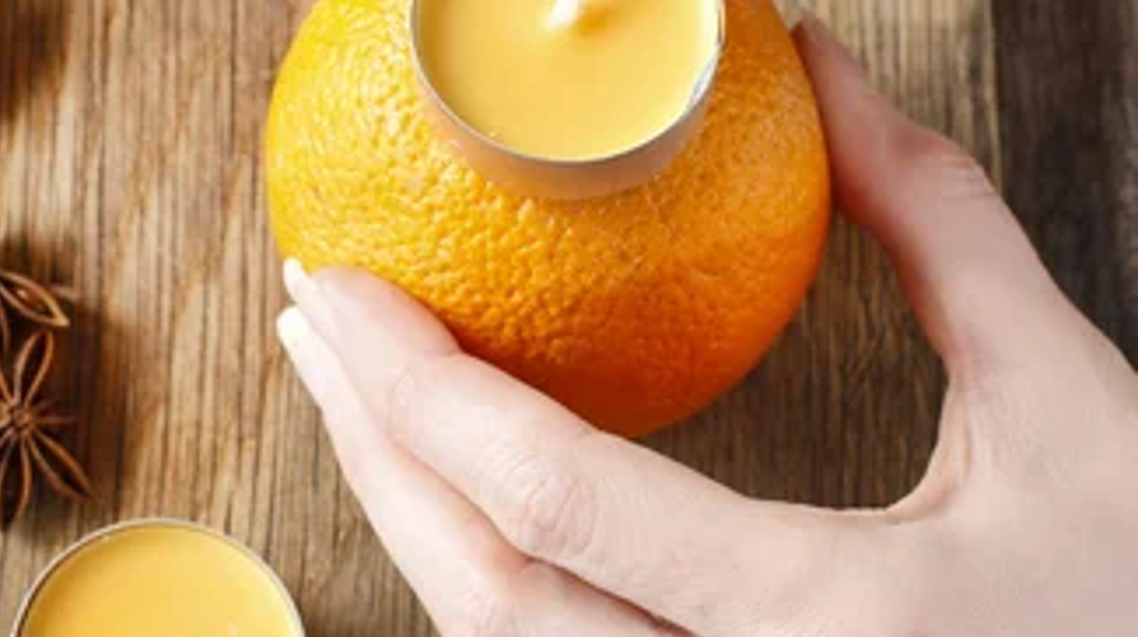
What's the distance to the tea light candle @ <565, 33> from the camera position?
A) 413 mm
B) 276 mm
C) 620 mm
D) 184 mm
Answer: A
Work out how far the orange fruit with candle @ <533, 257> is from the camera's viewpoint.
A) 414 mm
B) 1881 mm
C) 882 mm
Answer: A
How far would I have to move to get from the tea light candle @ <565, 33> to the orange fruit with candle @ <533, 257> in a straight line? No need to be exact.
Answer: 27 mm
